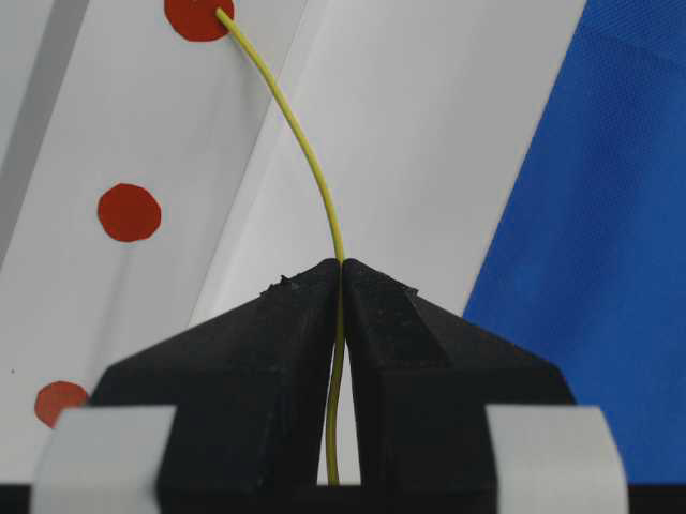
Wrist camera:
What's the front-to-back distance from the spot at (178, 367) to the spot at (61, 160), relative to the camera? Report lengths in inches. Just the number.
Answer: 4.2
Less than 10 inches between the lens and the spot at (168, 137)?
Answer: Yep
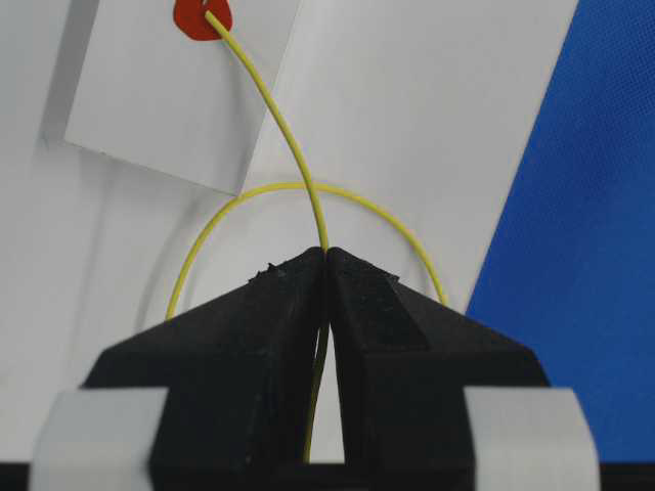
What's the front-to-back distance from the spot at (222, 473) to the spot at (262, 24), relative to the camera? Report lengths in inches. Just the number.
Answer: 5.0
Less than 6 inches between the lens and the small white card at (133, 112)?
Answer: Nope
